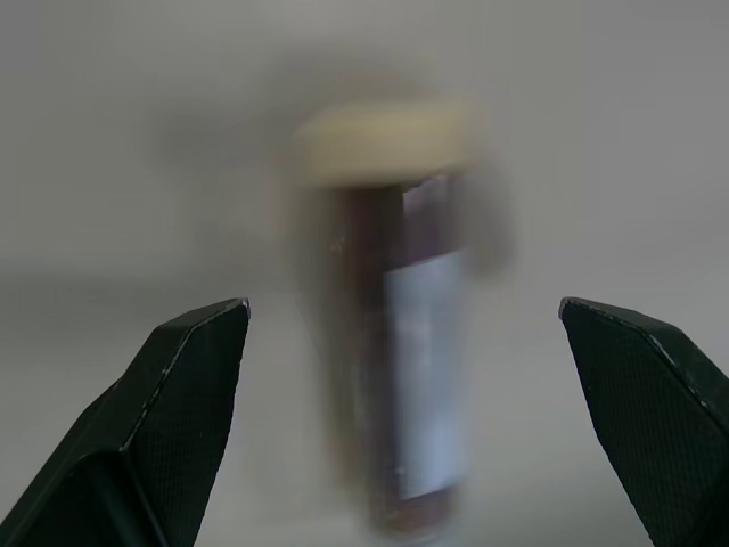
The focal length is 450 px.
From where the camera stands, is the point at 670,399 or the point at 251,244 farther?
the point at 251,244

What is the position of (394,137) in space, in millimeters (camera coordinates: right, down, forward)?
(6, -26, 86)

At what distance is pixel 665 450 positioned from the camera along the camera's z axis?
0.066 meters

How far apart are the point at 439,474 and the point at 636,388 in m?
0.054

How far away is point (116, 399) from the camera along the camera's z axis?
0.061 m

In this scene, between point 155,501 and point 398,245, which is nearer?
point 155,501

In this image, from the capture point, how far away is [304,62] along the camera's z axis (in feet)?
0.309

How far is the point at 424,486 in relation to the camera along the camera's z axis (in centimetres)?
10.8

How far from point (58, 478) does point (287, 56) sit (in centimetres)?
8.3

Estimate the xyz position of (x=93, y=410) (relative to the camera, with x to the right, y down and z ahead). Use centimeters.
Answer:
(-3.8, 1.9, 6.2)

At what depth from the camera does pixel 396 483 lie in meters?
0.109

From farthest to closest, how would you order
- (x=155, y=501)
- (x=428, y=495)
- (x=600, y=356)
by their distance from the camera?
(x=428, y=495), (x=600, y=356), (x=155, y=501)

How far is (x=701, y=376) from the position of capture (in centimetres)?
6.4

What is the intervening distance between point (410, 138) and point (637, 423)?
64mm

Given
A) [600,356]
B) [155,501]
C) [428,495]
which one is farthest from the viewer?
[428,495]

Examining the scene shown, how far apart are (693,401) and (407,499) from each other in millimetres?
71

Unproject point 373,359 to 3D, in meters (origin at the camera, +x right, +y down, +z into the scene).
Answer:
(0.002, 0.019, 0.102)

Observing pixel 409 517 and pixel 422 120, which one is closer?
pixel 422 120

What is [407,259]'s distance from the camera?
0.093 m

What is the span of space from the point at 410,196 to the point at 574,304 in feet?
0.136

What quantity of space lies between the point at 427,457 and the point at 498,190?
6.5 cm

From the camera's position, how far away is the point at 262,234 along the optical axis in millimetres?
104

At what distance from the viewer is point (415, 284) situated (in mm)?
95
